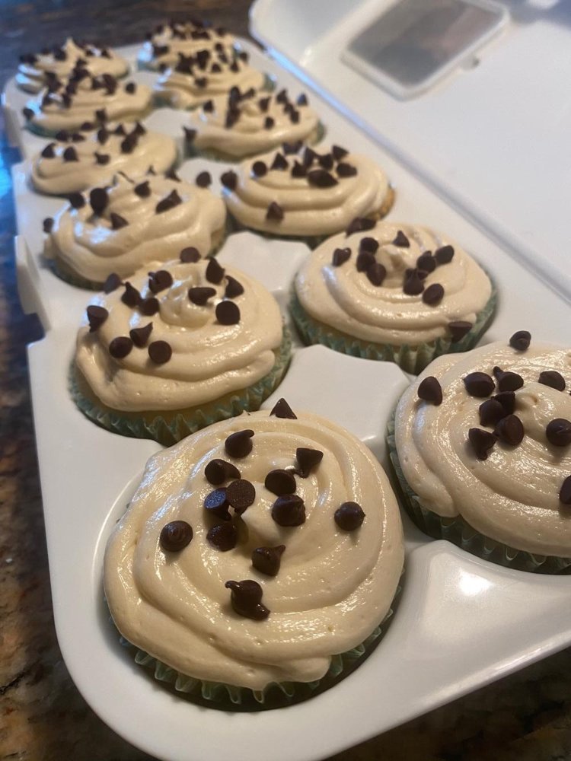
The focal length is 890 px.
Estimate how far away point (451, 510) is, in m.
0.218
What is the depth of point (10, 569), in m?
0.251
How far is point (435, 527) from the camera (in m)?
0.226
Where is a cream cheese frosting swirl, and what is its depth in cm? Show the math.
Position in the image: (307, 573)
Opposite edges: (113, 614), (396, 502)
Size in pixels = √((396 - 113)² + (614 - 502)²) = 304 px
Real size ≈ 7.1 cm
Depth = focal length · real size / size in pixels = 890 · 7.1 / 304 = 20.8 cm
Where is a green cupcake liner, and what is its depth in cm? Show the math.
Position in the image: (181, 418)
Opposite edges: (93, 421), (279, 384)
Size in pixels = √((279 - 93)² + (421 - 384)²) = 190 px
Real size ≈ 5.5 cm
Depth = focal length · real size / size in pixels = 890 · 5.5 / 190 = 25.8 cm
